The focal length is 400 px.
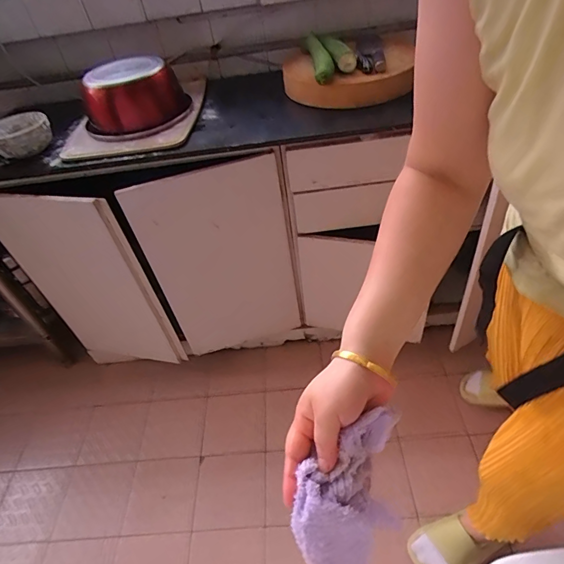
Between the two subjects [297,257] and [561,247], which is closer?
[561,247]

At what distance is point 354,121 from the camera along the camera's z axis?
919 mm

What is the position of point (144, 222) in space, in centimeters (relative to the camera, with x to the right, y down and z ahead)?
(-31.5, -13.7, 90.7)

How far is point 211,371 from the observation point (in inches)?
53.57

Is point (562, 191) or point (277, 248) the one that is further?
point (277, 248)

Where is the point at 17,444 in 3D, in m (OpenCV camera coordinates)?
(-0.839, 0.517, 1.255)

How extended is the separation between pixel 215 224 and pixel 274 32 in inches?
23.54

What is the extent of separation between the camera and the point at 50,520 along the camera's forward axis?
1094mm

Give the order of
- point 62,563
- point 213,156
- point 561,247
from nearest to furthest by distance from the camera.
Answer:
point 561,247, point 213,156, point 62,563

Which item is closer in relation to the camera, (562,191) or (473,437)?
(562,191)

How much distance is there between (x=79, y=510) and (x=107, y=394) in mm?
355

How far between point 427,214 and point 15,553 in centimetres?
132.5

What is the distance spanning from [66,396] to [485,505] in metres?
1.288

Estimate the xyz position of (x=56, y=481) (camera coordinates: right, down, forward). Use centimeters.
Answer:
(-66.8, 59.0, 117.0)

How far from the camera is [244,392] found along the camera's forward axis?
52.44 inches

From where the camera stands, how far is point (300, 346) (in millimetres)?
1408

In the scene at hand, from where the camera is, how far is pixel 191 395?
131.4 centimetres

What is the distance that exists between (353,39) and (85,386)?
139.2cm

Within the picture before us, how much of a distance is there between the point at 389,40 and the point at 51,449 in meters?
1.574

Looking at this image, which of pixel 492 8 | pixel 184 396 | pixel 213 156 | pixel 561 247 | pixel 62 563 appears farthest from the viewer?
pixel 184 396

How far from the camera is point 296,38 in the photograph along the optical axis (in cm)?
113.4

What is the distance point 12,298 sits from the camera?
1244 mm

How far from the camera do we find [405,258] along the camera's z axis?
0.377 m
